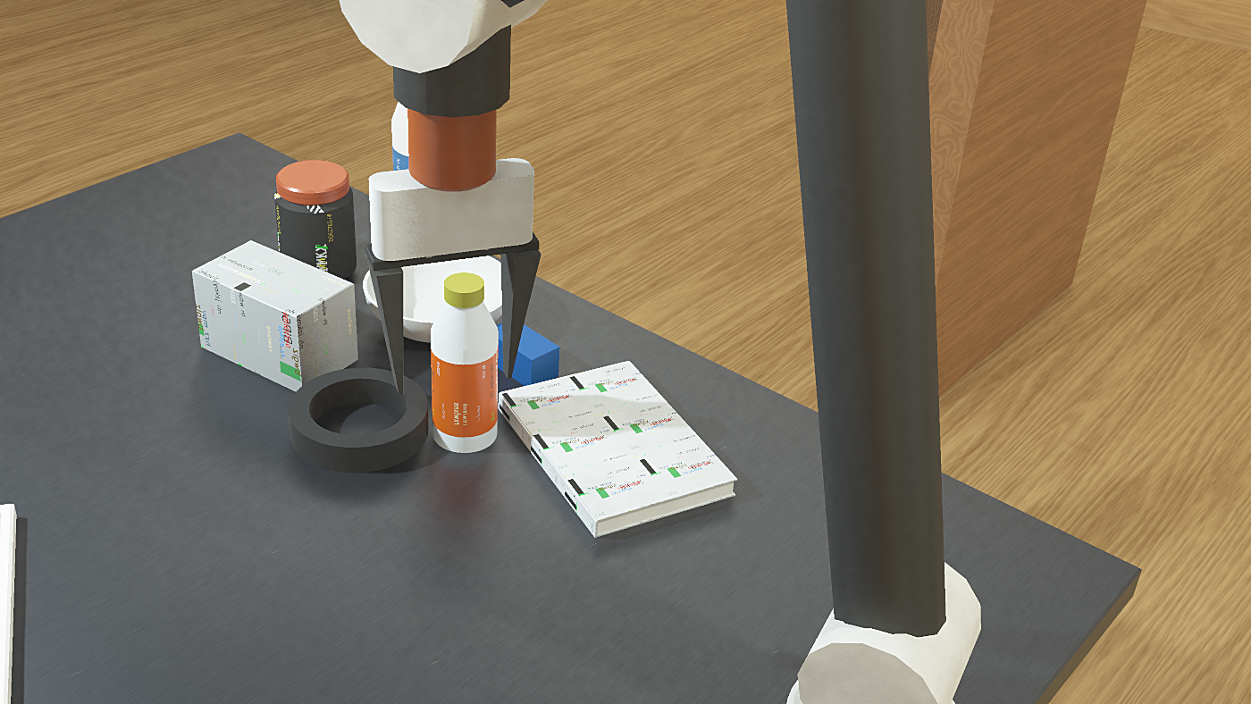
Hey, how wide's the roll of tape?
104 millimetres
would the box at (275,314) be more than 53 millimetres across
yes
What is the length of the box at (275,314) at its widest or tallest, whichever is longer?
144 millimetres
